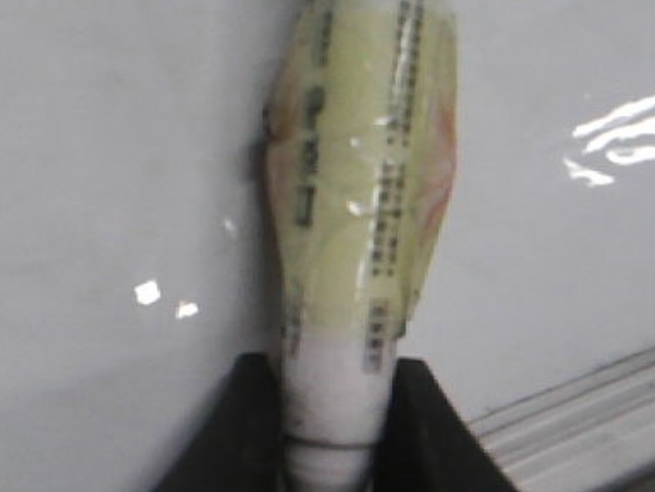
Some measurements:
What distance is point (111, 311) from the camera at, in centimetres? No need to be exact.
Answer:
13 centimetres.
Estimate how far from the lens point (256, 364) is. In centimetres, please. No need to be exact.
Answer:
11 centimetres.
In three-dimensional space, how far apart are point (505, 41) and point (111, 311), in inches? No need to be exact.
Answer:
3 inches.
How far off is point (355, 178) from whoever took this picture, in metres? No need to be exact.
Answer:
0.10 metres.
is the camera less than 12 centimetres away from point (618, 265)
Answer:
No.
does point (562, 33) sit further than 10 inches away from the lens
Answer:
No.
